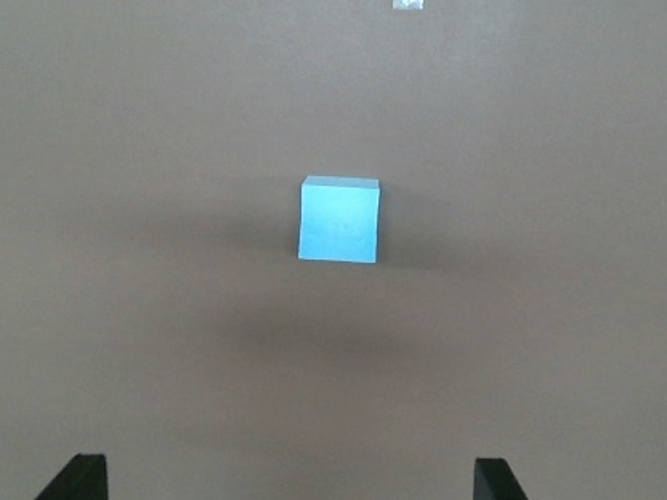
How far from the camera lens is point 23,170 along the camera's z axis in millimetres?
544

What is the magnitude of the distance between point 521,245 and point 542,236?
0.064 feet

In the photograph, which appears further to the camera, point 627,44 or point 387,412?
point 387,412

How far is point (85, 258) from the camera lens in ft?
1.84

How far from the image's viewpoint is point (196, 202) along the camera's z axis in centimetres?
54.5

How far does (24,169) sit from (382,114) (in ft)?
1.04

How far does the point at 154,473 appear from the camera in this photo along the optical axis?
0.61m

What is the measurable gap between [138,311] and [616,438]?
46.0 cm

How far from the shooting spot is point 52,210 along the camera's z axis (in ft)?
1.81

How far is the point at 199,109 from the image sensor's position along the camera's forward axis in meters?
0.53

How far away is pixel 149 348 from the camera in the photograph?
1.900ft

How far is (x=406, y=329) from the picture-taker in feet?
1.86

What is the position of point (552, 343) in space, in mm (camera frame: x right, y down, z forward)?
(198, 85, 564)

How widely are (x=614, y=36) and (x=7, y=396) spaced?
0.64m

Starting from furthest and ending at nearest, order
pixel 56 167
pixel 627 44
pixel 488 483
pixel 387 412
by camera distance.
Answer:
pixel 387 412 > pixel 56 167 > pixel 627 44 > pixel 488 483

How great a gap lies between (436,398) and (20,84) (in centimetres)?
46.3

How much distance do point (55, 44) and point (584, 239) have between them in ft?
1.59

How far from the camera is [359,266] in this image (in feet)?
1.82

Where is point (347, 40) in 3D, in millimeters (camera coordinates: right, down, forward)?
(11, -173, 509)

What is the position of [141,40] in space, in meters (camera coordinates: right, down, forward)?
(-0.161, -0.175, 0.514)

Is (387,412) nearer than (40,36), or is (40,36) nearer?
(40,36)

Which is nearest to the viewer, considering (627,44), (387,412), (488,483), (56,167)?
(488,483)
